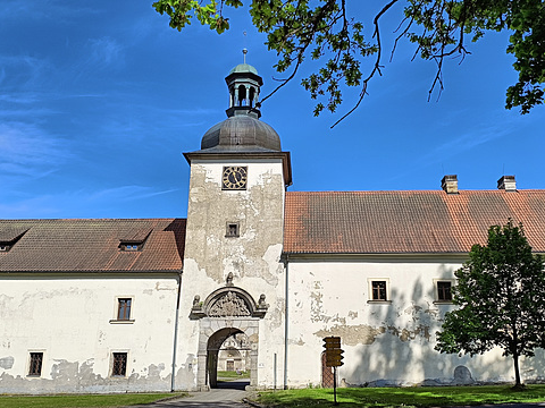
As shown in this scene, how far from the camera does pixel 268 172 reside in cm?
2593

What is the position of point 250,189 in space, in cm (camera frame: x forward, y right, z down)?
(2583, -109, -70)

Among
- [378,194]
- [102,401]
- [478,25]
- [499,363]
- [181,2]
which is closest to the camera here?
[181,2]

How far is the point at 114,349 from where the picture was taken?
24.0m

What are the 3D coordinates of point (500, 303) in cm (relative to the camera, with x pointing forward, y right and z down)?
(1844, 823, 360)

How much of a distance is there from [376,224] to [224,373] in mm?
36905

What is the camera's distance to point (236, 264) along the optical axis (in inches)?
967

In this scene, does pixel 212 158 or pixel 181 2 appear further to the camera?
pixel 212 158

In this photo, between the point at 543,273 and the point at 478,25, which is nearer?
the point at 478,25

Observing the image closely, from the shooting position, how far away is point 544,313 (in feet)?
59.9

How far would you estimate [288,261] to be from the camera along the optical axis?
80.2 ft

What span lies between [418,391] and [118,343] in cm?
1338

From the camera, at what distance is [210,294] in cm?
2410

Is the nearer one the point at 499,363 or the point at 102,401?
the point at 102,401

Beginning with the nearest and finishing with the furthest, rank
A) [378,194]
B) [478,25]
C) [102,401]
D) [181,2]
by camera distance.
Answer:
1. [181,2]
2. [478,25]
3. [102,401]
4. [378,194]

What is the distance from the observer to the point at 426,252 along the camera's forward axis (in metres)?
23.8

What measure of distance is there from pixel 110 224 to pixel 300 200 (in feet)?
35.1

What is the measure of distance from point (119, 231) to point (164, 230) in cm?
243

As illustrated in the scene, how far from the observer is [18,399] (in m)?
20.5

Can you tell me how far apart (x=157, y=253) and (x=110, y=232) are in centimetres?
398

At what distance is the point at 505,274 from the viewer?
18.7 metres

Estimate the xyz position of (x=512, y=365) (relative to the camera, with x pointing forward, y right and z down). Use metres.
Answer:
(22.22, 10.48, 7.07)

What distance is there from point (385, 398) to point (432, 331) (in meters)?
7.41
